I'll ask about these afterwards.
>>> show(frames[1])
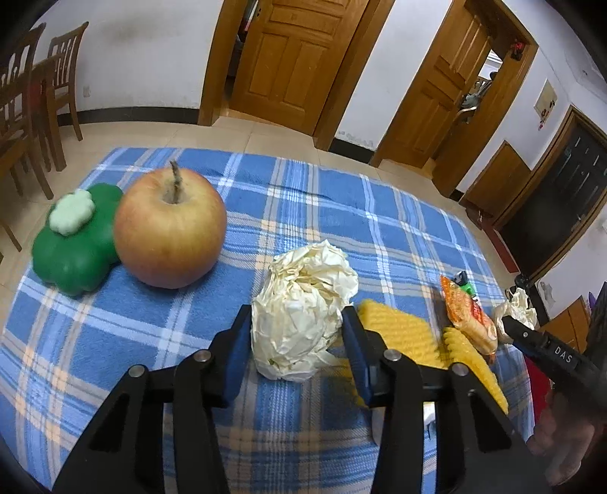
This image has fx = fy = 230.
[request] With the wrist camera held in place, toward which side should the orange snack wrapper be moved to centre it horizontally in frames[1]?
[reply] left
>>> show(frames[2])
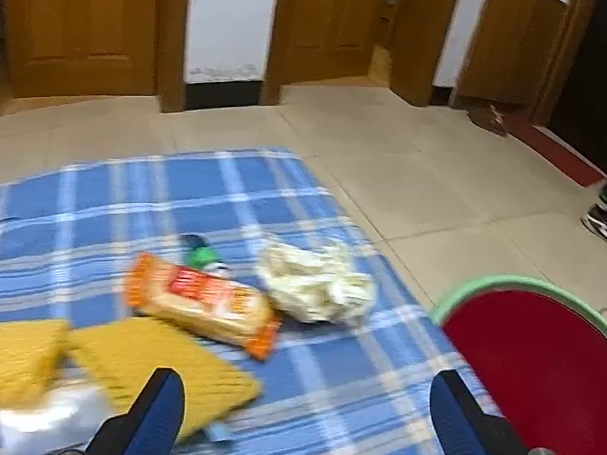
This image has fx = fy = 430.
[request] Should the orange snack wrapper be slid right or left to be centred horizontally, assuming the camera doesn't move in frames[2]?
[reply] right
